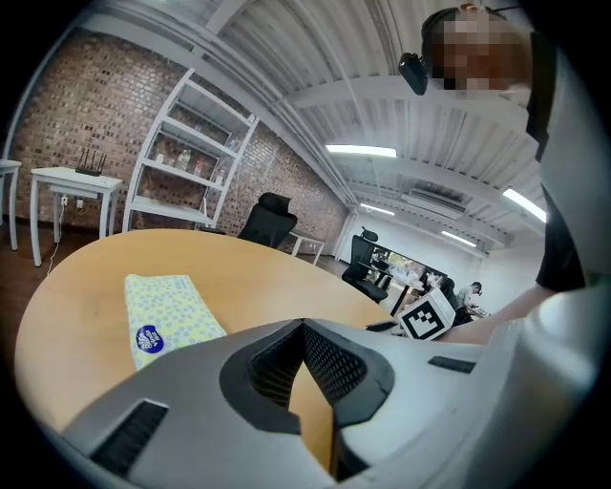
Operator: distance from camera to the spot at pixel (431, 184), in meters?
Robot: 2.38
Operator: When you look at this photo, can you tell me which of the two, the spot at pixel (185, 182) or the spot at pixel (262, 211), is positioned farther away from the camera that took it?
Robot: spot at pixel (185, 182)
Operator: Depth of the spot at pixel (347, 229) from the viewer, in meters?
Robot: 5.36
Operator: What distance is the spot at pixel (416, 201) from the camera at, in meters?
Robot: 2.81
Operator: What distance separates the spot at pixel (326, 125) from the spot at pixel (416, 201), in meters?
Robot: 2.58
